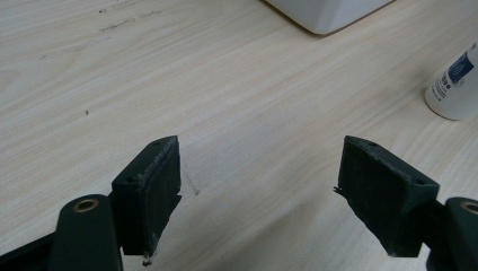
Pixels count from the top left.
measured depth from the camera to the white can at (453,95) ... 0.15 meters
